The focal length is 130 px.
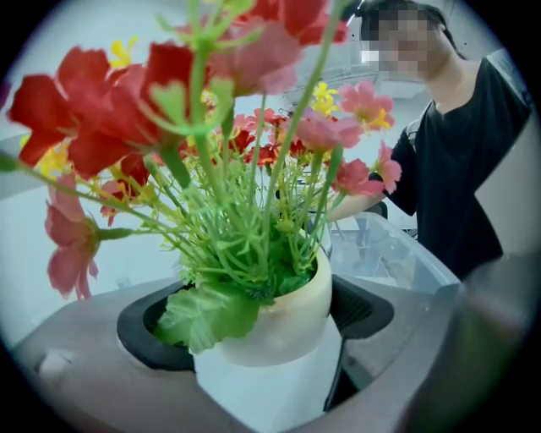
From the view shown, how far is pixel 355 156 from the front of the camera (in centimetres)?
172.8

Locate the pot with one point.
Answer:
(278, 326)
